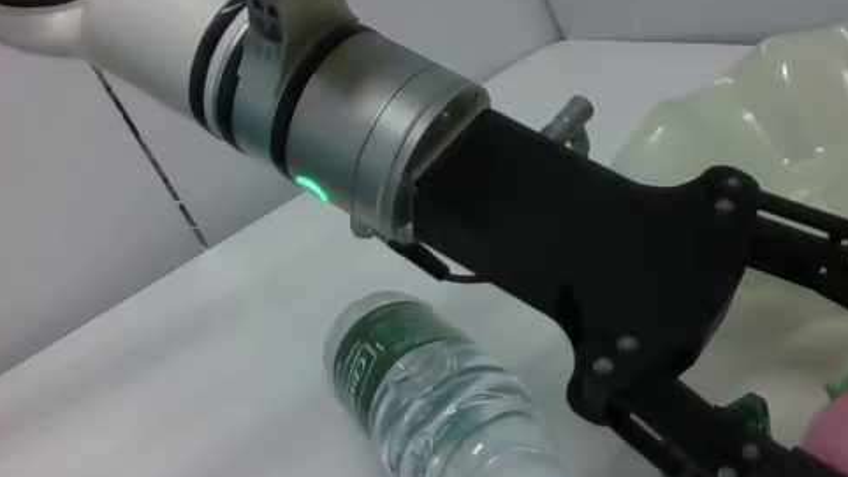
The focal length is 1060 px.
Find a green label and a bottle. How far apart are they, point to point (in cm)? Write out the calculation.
Green label: pixel (394, 330), depth ≈ 43.1 cm
Bottle: pixel (451, 423), depth ≈ 36.9 cm
Offset across the image ≈ 3.5 cm
Depth offset = 43.1 - 36.9 = 6.2 cm
Straight-line distance = √(offset across the image² + depth offset²) = √(3.5² + 6.2²) = 7.1 cm
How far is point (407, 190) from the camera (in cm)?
31.1
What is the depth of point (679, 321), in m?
0.283
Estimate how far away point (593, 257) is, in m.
0.293
